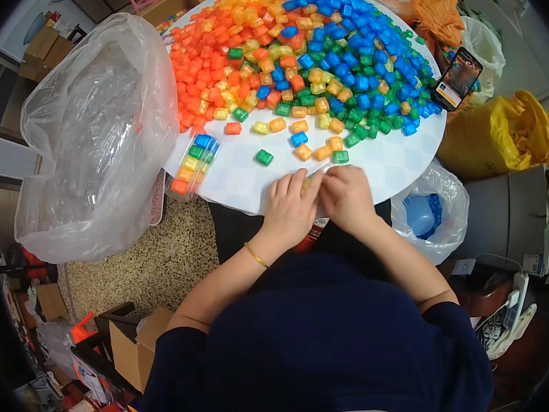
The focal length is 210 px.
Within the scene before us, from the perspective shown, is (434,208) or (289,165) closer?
(289,165)

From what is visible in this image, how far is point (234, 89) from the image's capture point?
36.7 cm

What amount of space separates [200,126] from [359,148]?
312 mm

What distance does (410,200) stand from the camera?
715 mm

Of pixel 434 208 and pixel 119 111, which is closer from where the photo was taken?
pixel 119 111

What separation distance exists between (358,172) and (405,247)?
5.61 inches

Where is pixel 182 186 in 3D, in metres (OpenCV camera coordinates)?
(-0.156, -0.032, 0.333)

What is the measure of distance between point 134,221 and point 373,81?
609 millimetres

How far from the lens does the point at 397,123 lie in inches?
13.73

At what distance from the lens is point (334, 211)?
31.4 cm

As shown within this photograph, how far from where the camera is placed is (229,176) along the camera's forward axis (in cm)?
37.6

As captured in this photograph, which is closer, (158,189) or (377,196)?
(377,196)

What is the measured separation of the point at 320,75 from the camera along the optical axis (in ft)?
1.04

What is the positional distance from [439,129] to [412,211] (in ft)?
1.32

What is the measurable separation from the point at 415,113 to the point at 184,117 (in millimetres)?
480

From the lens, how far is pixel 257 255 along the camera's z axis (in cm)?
31.2

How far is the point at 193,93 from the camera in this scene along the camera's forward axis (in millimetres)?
340

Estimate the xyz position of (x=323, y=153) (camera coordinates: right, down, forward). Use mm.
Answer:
(86, -93, 359)

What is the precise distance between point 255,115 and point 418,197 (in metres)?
0.73

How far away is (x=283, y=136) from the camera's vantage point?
1.243ft

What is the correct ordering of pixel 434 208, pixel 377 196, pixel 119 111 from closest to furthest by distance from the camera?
pixel 377 196
pixel 119 111
pixel 434 208

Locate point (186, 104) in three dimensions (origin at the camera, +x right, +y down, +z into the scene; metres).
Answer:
(-0.173, -0.199, 0.353)

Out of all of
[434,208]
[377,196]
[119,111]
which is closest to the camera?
[377,196]
